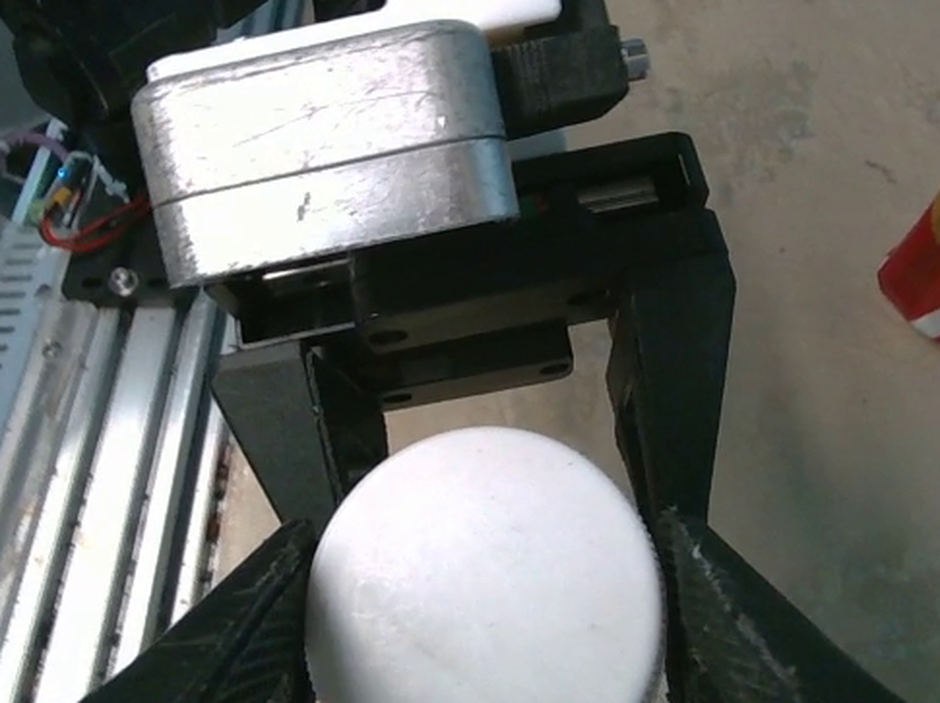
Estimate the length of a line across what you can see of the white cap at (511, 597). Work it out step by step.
Physical size ≈ 3.7 cm
Endpoints: (309, 597), (661, 597)
Size in pixels = 661 − 309 = 352 px
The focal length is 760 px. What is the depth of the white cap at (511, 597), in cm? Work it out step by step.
Depth = focal length × physical size / size in pixels = 760 × 3.7 / 352 = 8.0 cm
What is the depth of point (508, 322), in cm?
15.6
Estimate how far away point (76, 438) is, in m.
0.369
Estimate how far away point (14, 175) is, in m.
0.457
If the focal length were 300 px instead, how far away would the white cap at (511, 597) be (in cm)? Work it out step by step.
Depth = focal length × physical size / size in pixels = 300 × 3.7 / 352 = 3.2 cm
